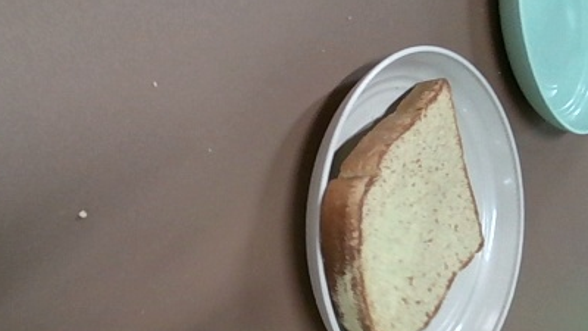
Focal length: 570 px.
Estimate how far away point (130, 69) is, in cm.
23.0
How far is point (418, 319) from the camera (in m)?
0.301
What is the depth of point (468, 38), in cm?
38.8
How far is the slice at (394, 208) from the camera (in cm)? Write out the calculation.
Actual span ~ 11.1 cm
Edge pixels: (376, 126), (421, 330)
Apparent span = sqrt((421 - 376)**2 + (330 - 126)**2) = 209 px
Depth = focal length * actual span / apparent span = 570 * 11.1 / 209 = 30.3 cm
